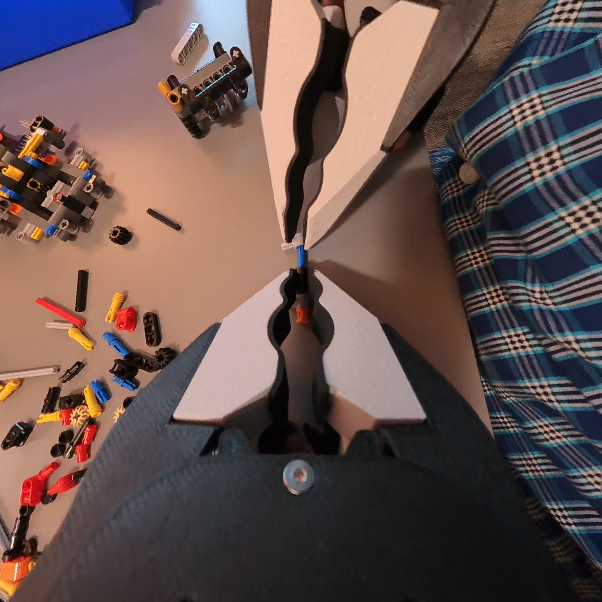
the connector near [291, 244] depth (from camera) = 15.8cm
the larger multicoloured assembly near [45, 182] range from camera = 20.1cm
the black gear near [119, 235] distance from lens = 17.9cm
